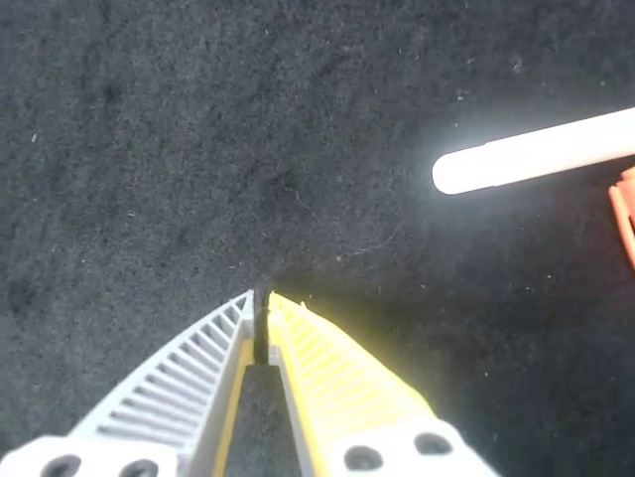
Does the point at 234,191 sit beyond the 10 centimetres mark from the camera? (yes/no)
yes

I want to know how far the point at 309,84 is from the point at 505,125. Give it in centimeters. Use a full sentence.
A string stretched from the point at 309,84 to the point at 505,125 would measure 6.3 centimetres.

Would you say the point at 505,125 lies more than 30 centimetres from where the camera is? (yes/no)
no

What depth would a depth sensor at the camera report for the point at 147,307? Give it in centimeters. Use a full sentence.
The distance from the camera to the point at 147,307 is 15.2 centimetres.

